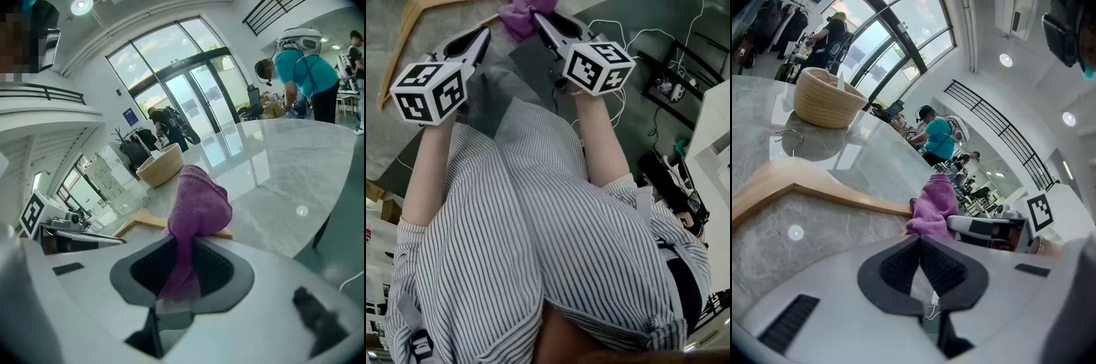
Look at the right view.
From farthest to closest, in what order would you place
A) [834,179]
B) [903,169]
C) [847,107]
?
[903,169]
[847,107]
[834,179]

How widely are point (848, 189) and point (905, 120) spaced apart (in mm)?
4231

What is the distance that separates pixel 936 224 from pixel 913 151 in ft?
1.861

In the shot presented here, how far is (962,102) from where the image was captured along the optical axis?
364.0 centimetres

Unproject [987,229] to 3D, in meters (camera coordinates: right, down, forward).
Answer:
(0.119, 0.078, 0.145)

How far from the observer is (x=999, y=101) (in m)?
3.067

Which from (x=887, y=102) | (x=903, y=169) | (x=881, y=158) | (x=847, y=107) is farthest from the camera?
(x=887, y=102)

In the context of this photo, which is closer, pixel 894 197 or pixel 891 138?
pixel 894 197

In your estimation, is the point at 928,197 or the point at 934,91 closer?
the point at 928,197

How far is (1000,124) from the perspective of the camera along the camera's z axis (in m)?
3.257

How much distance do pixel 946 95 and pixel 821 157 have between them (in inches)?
214.68

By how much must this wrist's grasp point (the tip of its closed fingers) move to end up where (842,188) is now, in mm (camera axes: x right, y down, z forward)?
(-105, -44, 18)

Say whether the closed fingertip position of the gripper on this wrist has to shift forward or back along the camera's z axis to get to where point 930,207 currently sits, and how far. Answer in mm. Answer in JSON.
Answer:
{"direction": "forward", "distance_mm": 90}

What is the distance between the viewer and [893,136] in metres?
0.567

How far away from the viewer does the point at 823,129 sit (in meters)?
0.181

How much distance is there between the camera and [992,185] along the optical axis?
5.498 meters

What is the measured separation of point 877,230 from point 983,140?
491.8 centimetres

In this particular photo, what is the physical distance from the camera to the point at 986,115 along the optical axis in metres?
3.408

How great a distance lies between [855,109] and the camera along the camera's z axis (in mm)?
214

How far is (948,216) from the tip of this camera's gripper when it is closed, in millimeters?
92

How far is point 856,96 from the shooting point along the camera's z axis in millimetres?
181

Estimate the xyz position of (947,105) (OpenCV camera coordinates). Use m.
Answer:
(1.391, -3.205, 3.826)

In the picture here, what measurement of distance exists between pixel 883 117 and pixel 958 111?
119.00 inches

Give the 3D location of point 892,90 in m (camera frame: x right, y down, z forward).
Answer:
(-0.757, -3.108, 2.986)

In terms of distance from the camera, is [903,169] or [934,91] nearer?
[903,169]

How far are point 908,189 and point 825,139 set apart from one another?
0.716 ft

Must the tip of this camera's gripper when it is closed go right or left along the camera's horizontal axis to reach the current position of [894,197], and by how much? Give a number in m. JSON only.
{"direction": "left", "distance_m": 0.051}
